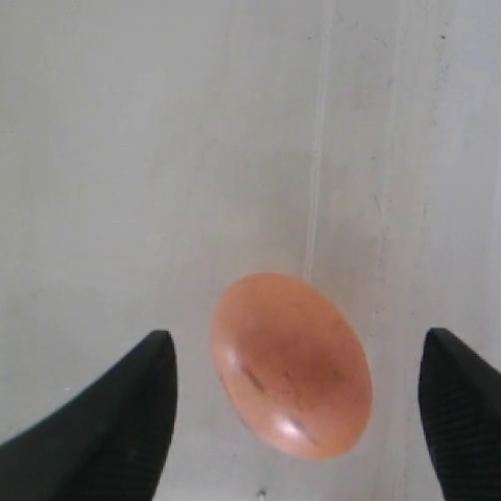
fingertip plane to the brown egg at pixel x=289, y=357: 1.9 centimetres.
